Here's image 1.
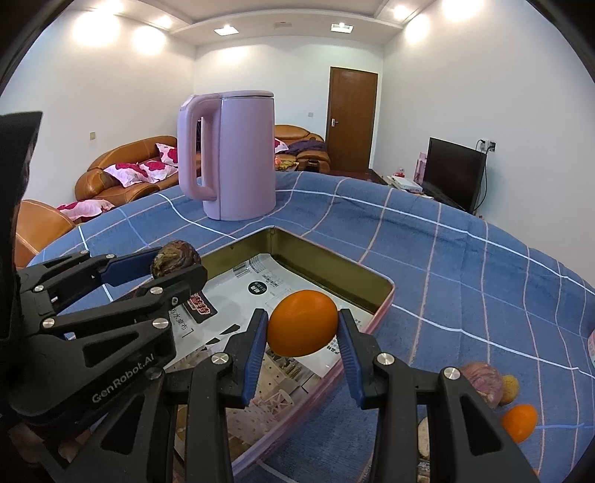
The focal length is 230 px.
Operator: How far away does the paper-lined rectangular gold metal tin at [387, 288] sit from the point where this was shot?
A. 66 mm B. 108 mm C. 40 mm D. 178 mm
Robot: D
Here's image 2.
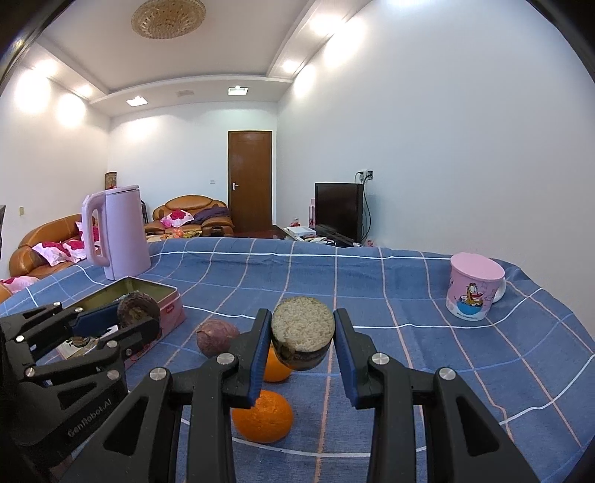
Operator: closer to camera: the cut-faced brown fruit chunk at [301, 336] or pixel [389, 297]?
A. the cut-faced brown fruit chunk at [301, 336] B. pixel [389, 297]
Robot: A
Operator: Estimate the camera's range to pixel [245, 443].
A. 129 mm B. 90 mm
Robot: A
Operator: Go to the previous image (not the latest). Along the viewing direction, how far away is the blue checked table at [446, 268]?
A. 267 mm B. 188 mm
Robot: A
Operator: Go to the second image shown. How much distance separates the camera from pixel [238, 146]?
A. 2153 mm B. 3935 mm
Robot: B
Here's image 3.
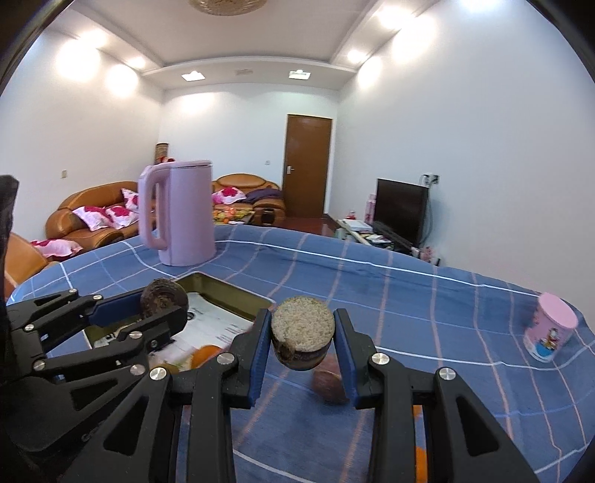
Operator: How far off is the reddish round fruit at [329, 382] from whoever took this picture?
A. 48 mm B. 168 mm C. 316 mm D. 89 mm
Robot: B
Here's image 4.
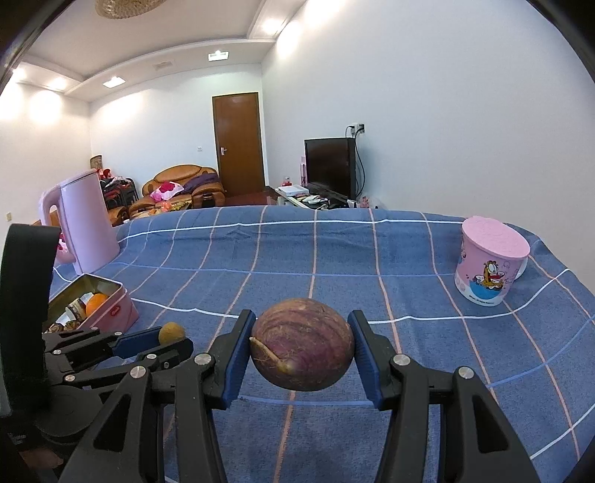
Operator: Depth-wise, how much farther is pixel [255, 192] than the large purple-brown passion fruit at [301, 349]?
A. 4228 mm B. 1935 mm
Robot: A
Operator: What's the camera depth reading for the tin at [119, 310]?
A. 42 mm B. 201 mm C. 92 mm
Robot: B
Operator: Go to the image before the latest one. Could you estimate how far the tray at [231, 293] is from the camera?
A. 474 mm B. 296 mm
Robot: B
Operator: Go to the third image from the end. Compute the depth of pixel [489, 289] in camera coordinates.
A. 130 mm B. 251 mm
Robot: B
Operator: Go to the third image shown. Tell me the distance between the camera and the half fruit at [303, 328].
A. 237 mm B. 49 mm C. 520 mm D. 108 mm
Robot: D
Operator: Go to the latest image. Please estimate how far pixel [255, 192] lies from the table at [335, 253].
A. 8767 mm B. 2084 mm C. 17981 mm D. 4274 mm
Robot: D
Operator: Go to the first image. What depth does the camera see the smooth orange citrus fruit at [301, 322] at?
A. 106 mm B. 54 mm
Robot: A
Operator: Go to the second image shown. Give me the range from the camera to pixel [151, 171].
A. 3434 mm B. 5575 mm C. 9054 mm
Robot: A
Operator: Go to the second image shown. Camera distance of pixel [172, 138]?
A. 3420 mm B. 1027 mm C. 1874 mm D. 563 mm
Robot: A
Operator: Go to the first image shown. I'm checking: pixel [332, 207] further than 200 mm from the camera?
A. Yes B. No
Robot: A
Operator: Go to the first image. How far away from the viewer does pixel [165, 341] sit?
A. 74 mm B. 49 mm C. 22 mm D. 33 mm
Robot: A
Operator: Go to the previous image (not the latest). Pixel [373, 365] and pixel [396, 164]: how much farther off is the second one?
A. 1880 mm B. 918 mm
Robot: A
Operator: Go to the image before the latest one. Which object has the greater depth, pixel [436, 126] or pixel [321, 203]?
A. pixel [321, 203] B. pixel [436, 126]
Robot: A
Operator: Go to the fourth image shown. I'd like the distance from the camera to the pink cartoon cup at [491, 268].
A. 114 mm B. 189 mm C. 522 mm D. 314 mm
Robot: B
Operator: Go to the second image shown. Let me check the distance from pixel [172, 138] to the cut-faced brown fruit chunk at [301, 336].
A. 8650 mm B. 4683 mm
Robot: B
